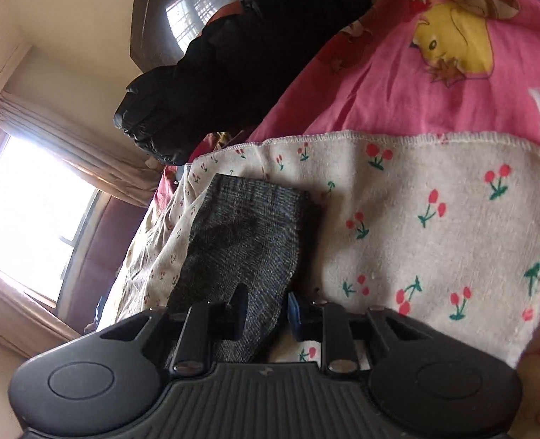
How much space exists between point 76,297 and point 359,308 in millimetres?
2568

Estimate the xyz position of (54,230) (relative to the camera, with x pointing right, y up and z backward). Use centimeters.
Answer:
(-204.1, -8.6, -187.3)

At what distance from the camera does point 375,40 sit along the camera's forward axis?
148 millimetres

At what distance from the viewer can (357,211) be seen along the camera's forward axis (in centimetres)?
11.4

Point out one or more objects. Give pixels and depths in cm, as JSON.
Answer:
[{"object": "pink sheet", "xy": [391, 89], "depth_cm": 11.0}, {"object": "pants", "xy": [243, 237], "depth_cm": 18.6}]

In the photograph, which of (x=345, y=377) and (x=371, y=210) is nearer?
(x=345, y=377)

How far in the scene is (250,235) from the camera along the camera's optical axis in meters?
0.180

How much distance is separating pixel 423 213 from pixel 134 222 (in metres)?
2.229

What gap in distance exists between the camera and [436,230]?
7.1cm

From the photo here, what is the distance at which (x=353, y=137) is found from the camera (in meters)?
0.122

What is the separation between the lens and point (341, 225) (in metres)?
0.122

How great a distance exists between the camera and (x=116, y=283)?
97.7cm

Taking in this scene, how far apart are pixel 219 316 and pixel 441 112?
4.57 inches

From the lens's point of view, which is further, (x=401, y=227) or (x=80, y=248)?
(x=80, y=248)

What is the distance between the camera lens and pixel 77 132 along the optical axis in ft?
5.659

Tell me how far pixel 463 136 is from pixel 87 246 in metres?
2.516

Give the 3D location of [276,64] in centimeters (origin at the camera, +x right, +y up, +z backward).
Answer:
(0.7, 13.9, -20.7)

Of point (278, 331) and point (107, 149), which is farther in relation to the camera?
point (107, 149)
